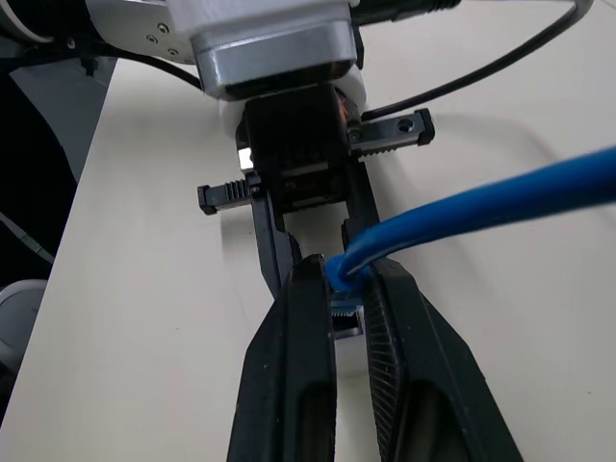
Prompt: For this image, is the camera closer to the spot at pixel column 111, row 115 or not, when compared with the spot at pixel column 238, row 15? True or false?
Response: false

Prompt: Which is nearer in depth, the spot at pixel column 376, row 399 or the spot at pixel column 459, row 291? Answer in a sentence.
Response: The spot at pixel column 376, row 399 is closest.

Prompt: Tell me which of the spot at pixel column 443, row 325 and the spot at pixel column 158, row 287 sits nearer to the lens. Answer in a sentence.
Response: The spot at pixel column 443, row 325 is nearer.

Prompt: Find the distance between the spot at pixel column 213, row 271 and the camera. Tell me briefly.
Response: Somewhere near 0.186 m.

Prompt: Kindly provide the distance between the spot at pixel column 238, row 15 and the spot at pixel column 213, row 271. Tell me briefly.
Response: Just about 0.128 m.

